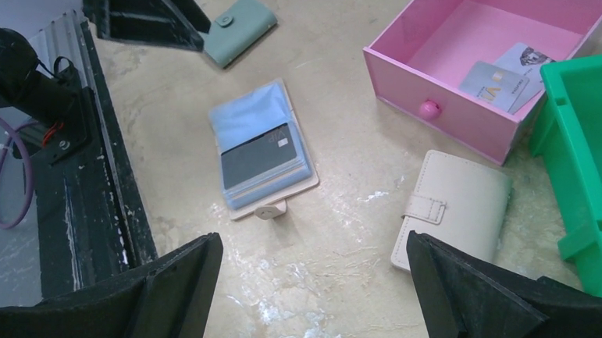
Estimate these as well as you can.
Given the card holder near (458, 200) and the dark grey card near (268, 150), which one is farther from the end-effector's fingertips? the dark grey card
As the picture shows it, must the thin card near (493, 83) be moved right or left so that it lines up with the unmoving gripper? left
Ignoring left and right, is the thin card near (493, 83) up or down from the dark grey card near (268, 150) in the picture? up
